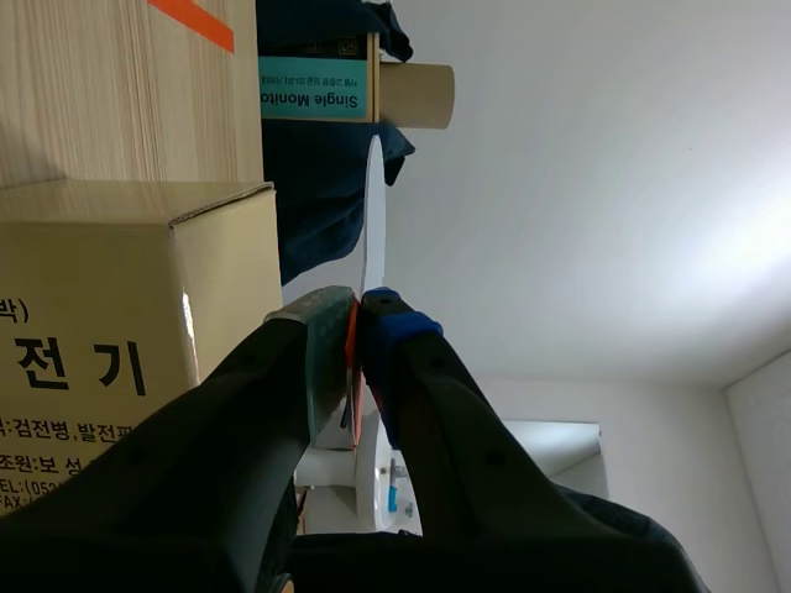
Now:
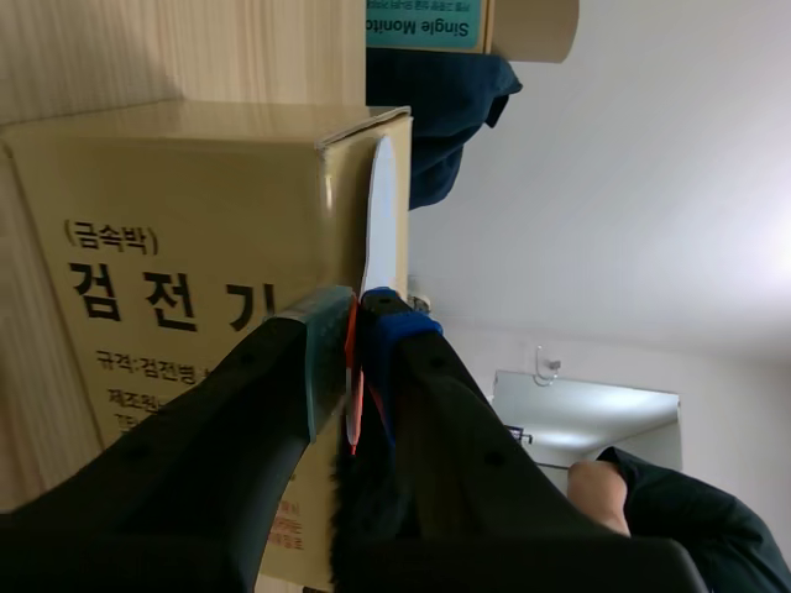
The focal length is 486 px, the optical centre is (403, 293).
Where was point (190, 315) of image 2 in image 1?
[62, 375]
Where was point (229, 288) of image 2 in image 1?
[96, 347]
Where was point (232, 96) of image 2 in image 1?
[119, 172]
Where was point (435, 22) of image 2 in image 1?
[327, 96]
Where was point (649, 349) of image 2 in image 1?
[568, 383]
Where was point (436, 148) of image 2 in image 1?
[337, 207]
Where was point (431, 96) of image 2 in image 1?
[327, 161]
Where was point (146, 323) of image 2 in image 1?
[19, 385]
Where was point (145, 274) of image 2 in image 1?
[16, 340]
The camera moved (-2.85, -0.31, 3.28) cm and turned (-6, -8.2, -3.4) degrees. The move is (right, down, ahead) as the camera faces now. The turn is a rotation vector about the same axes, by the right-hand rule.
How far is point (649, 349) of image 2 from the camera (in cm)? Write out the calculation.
In image 1: (568, 383)
Lens distortion: small
Without the rotation = (568, 383) rotated by (6, 8.2, 3.4) degrees = (642, 347)
Disparity in x = 642 − 649 = -7 px, too small to triangulate
Estimated depth ≈ 256.2 cm
